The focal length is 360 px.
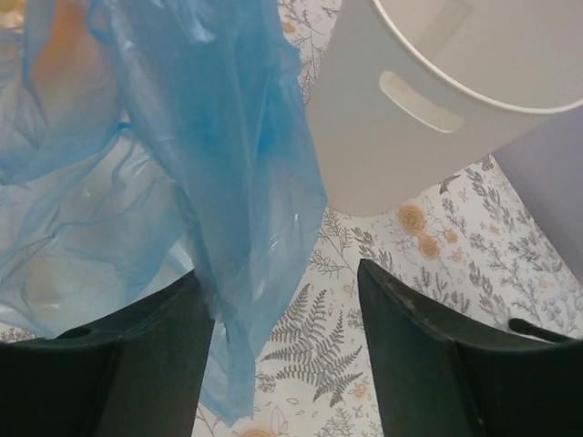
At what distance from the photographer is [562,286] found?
1.565ft

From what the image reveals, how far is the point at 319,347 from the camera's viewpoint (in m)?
0.38

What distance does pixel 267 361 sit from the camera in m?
0.36

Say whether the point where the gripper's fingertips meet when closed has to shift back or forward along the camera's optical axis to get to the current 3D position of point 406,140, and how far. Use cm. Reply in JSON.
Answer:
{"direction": "forward", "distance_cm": 11.5}

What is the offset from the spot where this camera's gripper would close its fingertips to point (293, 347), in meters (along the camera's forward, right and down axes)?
(0.225, 0.003, 0.112)

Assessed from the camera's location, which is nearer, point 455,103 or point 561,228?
point 455,103

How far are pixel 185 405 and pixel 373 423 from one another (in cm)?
32.7

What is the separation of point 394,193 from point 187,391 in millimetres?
297

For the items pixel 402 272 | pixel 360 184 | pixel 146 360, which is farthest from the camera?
pixel 402 272

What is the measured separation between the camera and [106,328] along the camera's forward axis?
0.08 metres

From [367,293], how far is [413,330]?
5.1cm

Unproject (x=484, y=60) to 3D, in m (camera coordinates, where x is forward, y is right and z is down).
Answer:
(0.344, 0.187, -0.157)

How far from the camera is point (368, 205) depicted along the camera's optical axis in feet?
1.30

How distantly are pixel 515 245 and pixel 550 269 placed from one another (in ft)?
0.20

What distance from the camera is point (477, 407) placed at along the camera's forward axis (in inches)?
2.33

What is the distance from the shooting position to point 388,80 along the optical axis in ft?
0.76

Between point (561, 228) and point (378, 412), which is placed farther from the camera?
point (561, 228)

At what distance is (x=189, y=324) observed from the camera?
4.24 inches

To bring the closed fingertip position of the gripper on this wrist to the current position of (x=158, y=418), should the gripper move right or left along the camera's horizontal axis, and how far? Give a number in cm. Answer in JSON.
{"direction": "left", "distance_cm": 3.0}

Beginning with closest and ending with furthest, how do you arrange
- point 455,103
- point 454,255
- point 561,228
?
point 455,103
point 454,255
point 561,228

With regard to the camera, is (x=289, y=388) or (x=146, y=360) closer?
(x=146, y=360)

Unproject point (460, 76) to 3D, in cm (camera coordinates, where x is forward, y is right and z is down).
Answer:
(37.1, 17.6, -15.3)

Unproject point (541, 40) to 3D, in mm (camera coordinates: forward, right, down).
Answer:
(295, 208, -152)

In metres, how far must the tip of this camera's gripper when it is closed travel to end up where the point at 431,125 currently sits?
0.16

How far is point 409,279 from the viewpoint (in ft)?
1.41

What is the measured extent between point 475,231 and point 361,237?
6.54 inches

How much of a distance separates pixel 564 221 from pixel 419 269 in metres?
0.23
